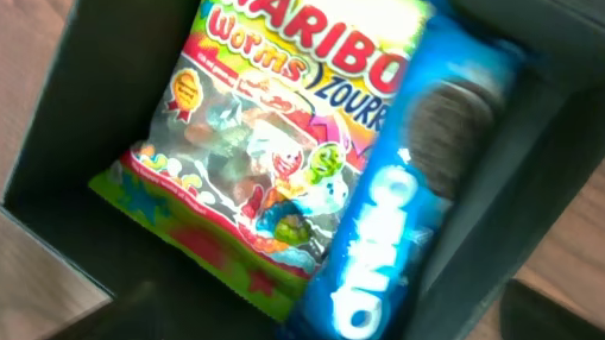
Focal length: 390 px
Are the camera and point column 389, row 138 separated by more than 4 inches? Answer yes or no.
Yes.
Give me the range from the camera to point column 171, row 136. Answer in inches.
Estimated at 8.5 inches.
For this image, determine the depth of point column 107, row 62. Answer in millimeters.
About 187 millimeters.
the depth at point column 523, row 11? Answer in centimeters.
Somewhere near 12.0 centimeters.
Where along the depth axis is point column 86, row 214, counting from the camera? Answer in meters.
I'd estimate 0.206 meters.
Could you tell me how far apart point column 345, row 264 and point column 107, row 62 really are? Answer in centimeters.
Close to 14.6 centimeters.
